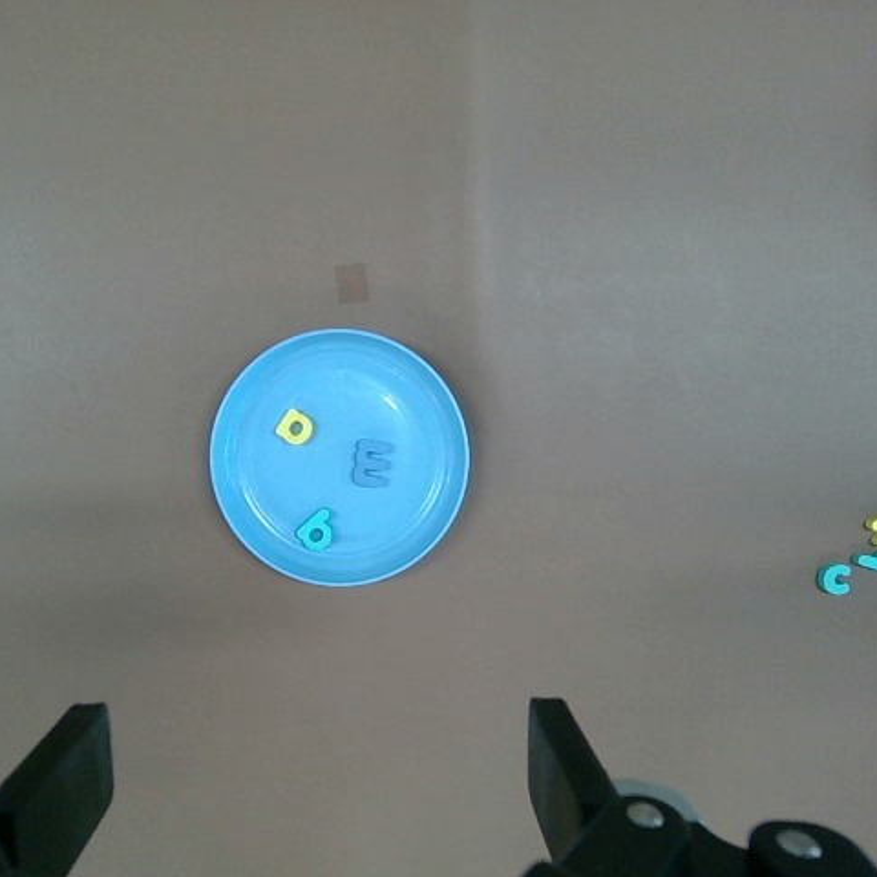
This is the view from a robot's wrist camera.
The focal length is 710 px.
What's the approach distance from the fingertips to the blue plate at x=338, y=433? 0.398 m
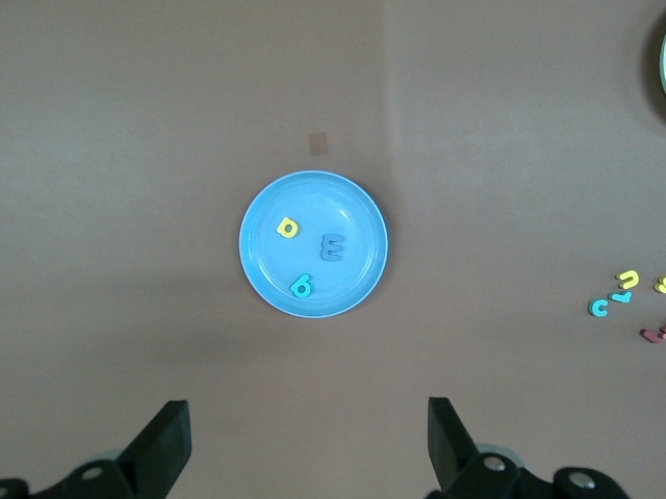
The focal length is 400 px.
What's the approach distance from the fingertips to the blue plate at x=313, y=243? 0.397 m
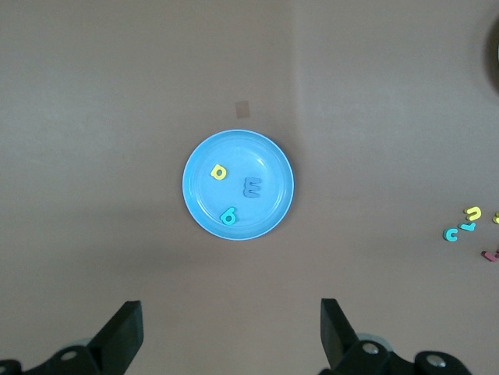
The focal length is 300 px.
What's the approach distance from the fingertips to the blue plate at x=238, y=183? 0.397 m
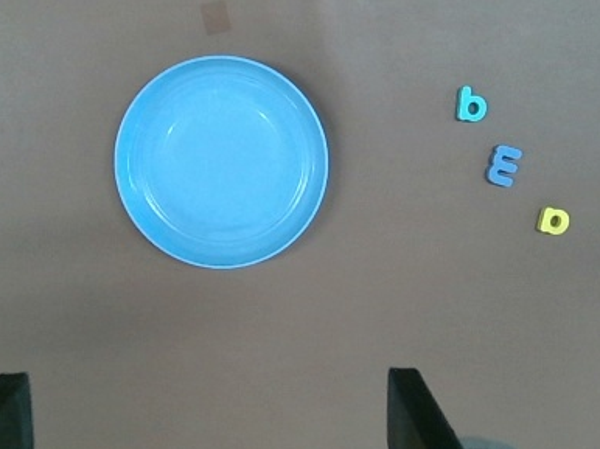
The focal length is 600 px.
What's the approach distance from the fingertips to the blue plate at x=219, y=148? 0.413 m
